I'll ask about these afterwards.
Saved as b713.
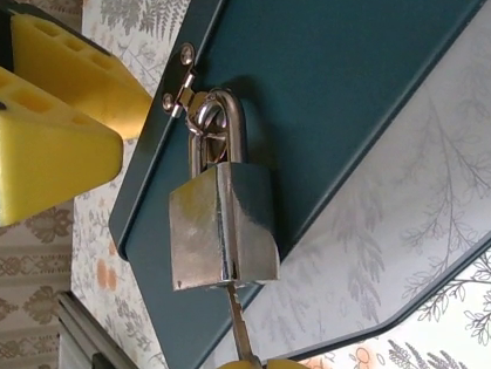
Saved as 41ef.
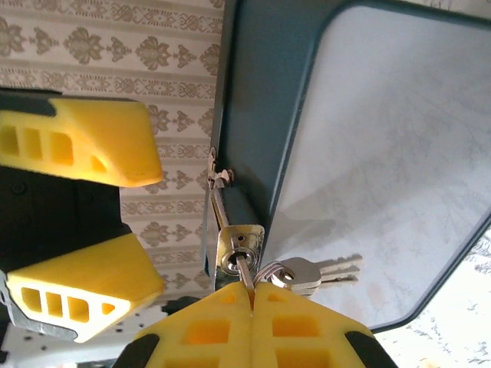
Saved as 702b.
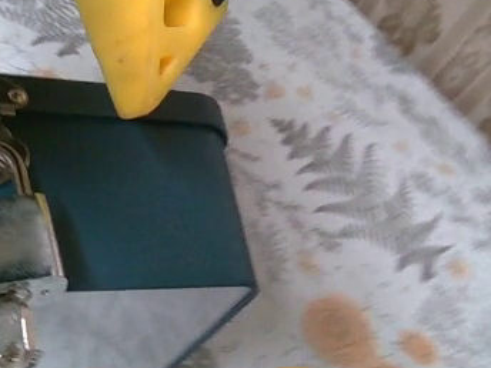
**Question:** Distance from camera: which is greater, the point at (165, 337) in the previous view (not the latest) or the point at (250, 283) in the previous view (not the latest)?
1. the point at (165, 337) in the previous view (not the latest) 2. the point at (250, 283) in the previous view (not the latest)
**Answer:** 2

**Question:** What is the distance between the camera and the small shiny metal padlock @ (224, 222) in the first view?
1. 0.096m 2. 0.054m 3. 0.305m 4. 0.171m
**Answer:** 1

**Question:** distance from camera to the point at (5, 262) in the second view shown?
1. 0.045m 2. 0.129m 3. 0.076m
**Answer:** 2

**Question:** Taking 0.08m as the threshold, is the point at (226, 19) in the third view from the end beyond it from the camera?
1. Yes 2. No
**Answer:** 1

